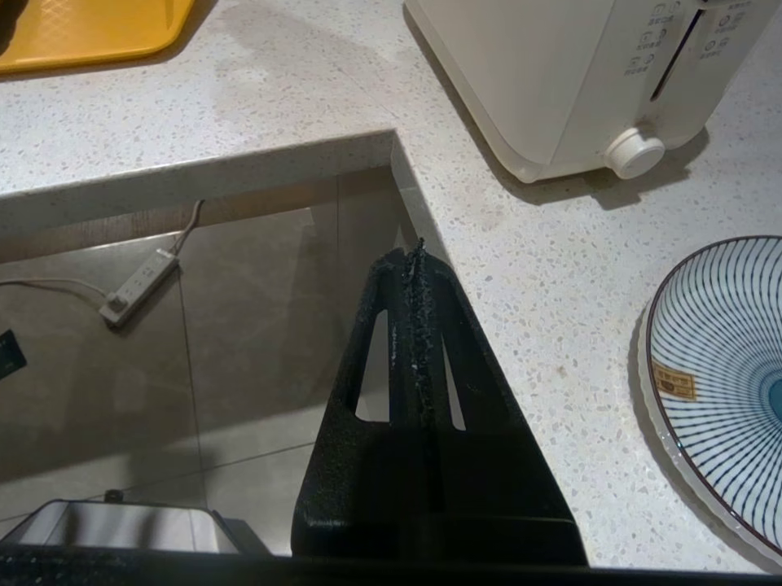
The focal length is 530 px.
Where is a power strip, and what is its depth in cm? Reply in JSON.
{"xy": [129, 295], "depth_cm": 122.8}
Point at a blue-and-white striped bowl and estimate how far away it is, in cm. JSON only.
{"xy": [759, 324], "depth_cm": 29.3}
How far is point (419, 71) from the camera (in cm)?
39.9
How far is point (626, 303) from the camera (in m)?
0.306
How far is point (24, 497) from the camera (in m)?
1.028
